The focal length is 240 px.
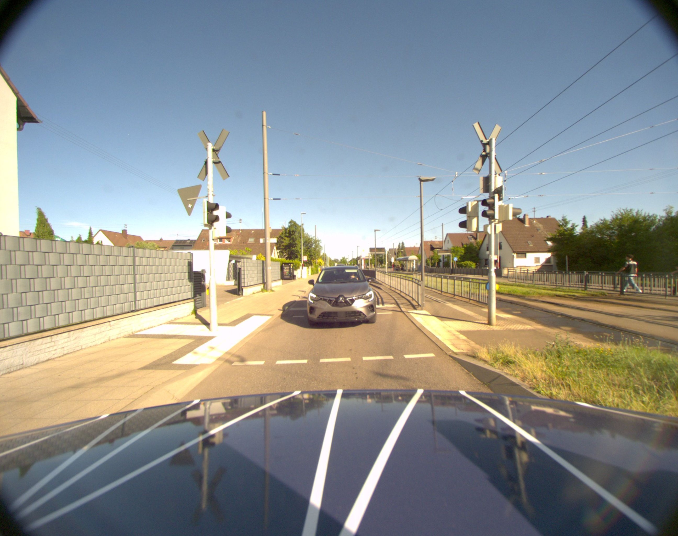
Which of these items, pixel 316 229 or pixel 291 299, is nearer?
pixel 291 299

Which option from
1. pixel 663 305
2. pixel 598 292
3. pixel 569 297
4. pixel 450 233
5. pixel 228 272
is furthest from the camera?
pixel 450 233

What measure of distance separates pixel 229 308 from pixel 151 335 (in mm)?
3658

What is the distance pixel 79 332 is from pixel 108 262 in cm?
136

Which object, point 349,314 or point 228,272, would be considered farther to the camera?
point 228,272

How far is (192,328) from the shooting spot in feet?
21.0

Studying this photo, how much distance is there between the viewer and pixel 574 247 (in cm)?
2139

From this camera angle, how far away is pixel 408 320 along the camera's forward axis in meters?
7.08

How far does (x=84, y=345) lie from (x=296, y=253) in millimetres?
37788

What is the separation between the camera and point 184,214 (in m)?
5.88

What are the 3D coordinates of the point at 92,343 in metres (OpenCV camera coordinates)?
(-4.58, 1.35, 4.39)

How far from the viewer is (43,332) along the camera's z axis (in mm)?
3718

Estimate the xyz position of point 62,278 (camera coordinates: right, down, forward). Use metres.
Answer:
(-4.64, 0.13, 3.98)

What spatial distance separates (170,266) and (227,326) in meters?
2.30

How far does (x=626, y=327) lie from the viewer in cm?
581

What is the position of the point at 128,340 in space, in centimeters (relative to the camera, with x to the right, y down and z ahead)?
(-458, 150, 514)

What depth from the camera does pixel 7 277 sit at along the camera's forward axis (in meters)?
3.32

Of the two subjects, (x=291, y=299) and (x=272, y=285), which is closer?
(x=291, y=299)

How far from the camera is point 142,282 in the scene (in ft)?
18.5

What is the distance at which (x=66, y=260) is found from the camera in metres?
4.05

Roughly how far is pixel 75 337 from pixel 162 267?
2559 millimetres

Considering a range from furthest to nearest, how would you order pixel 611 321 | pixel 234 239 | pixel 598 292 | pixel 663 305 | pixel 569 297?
pixel 234 239, pixel 598 292, pixel 569 297, pixel 663 305, pixel 611 321

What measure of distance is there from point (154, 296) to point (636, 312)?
14067mm
